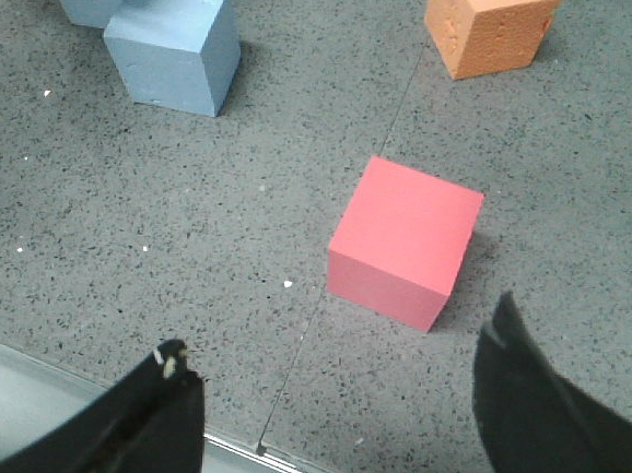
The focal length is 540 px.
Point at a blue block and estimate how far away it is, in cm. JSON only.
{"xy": [170, 37], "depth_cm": 32.4}
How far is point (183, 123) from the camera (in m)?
0.367
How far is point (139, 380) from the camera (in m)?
0.094
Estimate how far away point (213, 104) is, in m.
0.358
